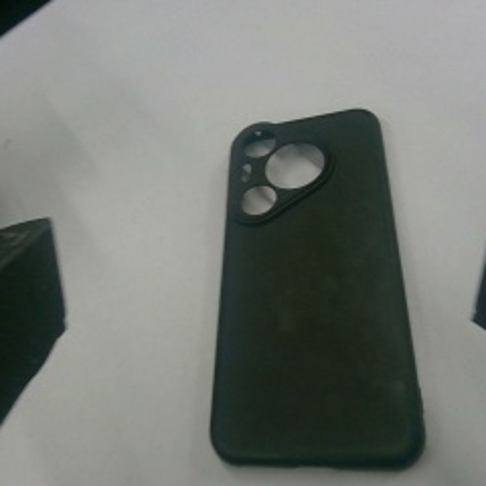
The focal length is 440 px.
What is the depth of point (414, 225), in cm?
19.2
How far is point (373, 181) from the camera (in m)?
0.198
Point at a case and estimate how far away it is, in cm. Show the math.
Location: (316, 304)
Opposite edges: (221, 288), (403, 288)
Span in pixels = 403 - 221 = 182 px
True span ~ 7.6 cm
Depth = focal length * true span / span in pixels = 440 * 7.6 / 182 = 18.4 cm
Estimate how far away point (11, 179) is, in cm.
30.0
